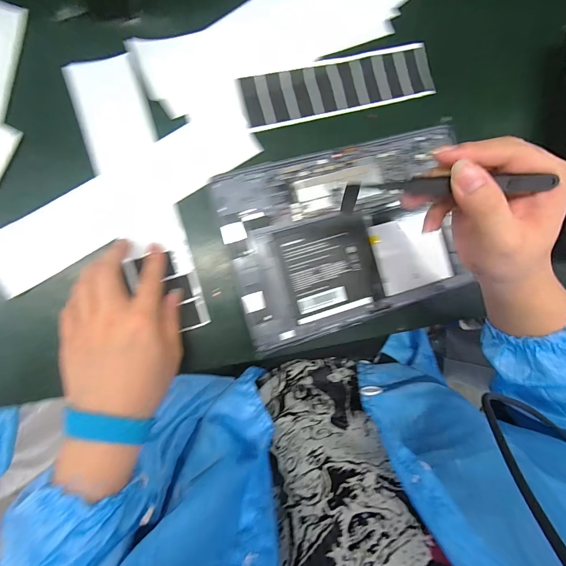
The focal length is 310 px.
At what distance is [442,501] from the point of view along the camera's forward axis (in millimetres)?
169

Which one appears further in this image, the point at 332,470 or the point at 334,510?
the point at 332,470

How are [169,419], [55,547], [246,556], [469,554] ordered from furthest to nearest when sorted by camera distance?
[169,419]
[55,547]
[246,556]
[469,554]

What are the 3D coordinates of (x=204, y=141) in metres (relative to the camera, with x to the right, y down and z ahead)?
(-0.078, -0.141, 0.310)

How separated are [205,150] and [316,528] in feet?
1.07

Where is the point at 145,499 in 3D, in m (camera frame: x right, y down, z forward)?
(-0.112, 0.176, 0.254)

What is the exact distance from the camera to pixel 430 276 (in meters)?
0.32

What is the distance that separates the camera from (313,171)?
30.4cm

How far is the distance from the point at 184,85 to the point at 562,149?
1.415 feet

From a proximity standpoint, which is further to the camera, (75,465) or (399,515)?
(75,465)

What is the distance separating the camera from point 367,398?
0.30 metres

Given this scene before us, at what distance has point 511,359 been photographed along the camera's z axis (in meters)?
0.27

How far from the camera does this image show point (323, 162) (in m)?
0.31

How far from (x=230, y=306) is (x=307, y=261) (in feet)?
0.29

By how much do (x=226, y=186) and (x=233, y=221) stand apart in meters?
0.03

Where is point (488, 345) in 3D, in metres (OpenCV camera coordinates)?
(0.190, 0.058, 0.288)

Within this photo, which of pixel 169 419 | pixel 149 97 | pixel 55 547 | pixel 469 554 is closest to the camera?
pixel 469 554

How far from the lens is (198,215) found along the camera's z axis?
305mm

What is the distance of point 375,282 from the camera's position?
1.013 feet

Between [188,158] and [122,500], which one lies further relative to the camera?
[188,158]

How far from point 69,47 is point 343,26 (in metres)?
0.28

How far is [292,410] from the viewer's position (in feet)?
1.08

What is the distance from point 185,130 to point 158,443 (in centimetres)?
41.5
